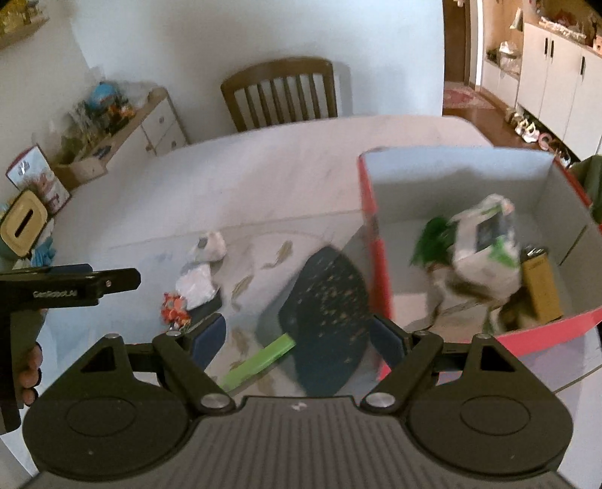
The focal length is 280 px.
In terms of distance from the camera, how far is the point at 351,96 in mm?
1126

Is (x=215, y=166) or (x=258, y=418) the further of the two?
(x=215, y=166)

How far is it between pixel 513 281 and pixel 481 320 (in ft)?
0.157

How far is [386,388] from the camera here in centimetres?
6.0

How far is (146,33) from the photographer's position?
0.805 m

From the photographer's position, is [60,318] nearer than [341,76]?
Yes

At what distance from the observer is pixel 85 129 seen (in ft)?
2.685

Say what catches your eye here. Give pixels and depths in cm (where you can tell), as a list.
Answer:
- dark speckled pouch (324, 297): 31.0 cm
- green strip (260, 363): 26.3 cm
- red cardboard box (380, 263): 20.5 cm
- small white toy (209, 246): 35.9 cm
- green jacket (591, 177)

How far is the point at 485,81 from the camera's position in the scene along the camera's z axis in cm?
197.6

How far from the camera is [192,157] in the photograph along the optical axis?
1.902 ft

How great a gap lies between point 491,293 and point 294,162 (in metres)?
0.380

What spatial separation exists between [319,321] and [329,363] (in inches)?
1.89

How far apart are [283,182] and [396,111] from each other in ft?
3.402

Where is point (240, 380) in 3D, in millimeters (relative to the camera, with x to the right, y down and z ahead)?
(-57, 128, 256)

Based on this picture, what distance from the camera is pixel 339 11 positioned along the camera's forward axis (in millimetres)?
810

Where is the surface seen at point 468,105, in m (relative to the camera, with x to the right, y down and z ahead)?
(1.557, -1.334, 1.969)

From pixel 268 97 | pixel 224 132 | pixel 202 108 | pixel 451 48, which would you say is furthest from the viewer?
pixel 451 48

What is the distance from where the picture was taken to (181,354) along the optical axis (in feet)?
0.247
